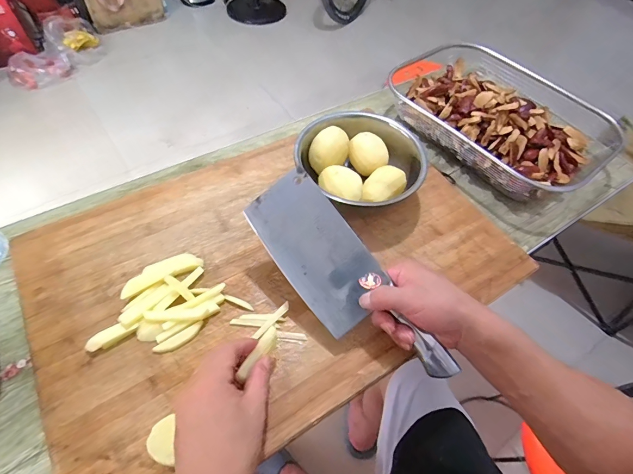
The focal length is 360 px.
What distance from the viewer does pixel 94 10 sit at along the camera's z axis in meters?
2.07

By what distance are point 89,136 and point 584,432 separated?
2001 mm

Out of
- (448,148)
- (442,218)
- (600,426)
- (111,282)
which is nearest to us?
(600,426)

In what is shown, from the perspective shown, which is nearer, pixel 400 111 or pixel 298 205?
pixel 298 205

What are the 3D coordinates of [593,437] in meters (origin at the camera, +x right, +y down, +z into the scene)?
(0.249, 0.181, 0.321)

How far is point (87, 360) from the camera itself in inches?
15.27

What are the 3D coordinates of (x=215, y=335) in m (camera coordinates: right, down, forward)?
(-0.116, 0.113, 0.408)

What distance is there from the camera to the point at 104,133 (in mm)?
1663

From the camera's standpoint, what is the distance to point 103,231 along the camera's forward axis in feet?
1.57

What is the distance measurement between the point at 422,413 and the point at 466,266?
0.29m

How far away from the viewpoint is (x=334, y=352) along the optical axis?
40.6 cm

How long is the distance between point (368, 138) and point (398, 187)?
0.10m

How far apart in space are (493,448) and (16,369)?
1.05m

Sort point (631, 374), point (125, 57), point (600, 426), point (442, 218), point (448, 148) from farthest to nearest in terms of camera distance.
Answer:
1. point (125, 57)
2. point (631, 374)
3. point (448, 148)
4. point (442, 218)
5. point (600, 426)

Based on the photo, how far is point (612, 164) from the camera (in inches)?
25.42

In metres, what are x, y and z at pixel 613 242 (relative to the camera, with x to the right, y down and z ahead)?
(0.948, 0.018, 1.139)

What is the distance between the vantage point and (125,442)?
347 mm

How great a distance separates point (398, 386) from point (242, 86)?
1664mm

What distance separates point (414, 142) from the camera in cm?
52.8

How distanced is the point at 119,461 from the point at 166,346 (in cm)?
11.0

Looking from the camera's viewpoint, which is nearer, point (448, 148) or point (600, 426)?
point (600, 426)

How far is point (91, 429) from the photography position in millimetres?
350

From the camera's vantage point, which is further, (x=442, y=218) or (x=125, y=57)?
(x=125, y=57)
